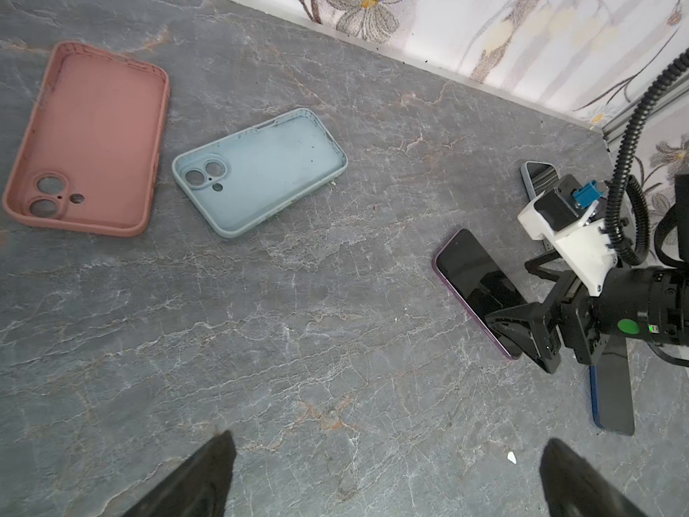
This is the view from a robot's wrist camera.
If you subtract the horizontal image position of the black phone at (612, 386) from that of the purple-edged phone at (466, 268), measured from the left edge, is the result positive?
No.
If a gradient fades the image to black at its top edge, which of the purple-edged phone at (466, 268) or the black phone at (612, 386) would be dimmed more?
The purple-edged phone.
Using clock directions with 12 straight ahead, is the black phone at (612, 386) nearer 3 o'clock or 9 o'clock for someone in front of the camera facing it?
9 o'clock.
